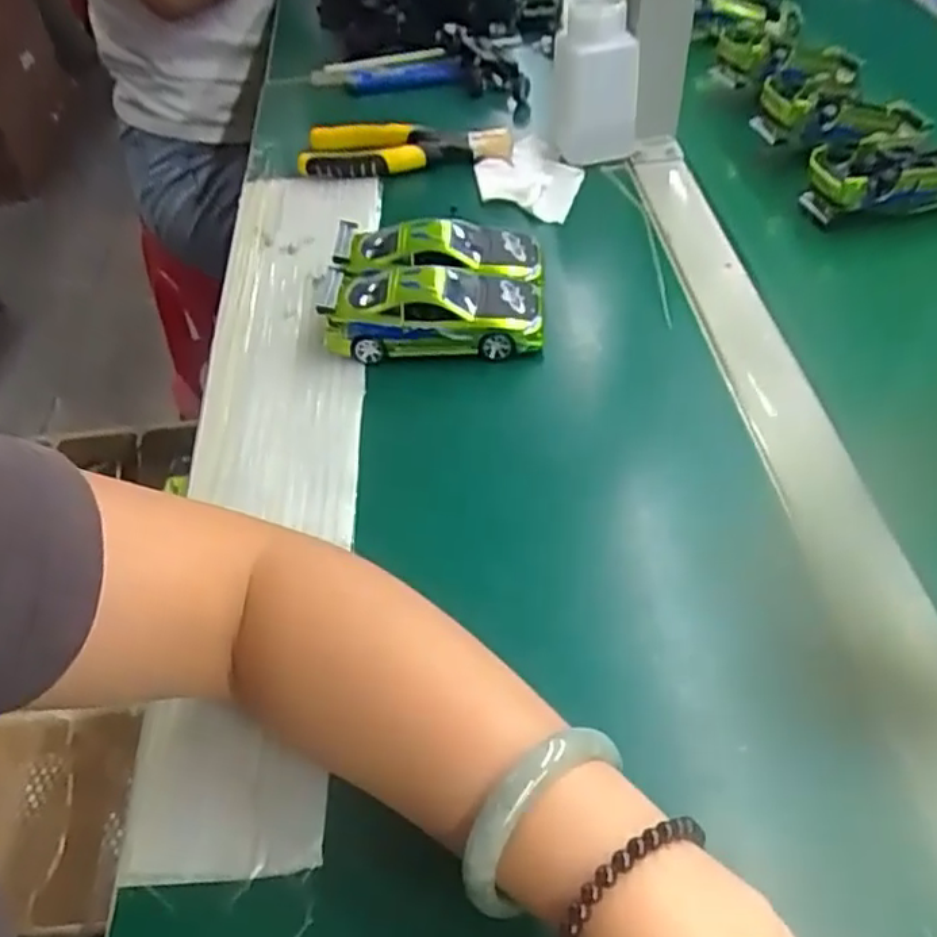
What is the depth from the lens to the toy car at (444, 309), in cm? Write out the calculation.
Edges: (320, 315), (542, 307)
True size across the line of sight ≈ 13.6 cm
Apparent size = √((542 - 320)² + (315 - 307)²) = 222 px
Focal length ≈ 820 px
Depth = focal length × true size / apparent size = 820 × 13.6 / 222 = 50.2 cm
